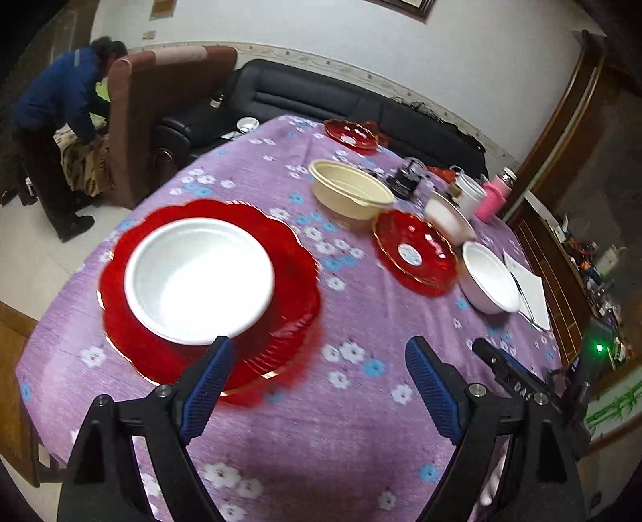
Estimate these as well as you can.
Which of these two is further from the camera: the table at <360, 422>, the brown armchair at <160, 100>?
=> I think the brown armchair.
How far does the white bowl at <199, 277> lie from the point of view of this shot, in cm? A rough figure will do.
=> 22 cm, roughly.
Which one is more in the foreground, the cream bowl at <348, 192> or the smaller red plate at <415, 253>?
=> The cream bowl is in front.
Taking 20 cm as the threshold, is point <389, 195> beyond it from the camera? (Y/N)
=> Y
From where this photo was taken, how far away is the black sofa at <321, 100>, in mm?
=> The camera is 1242 mm from the black sofa at <321, 100>.
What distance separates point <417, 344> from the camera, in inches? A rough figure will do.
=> It's 4 in away.
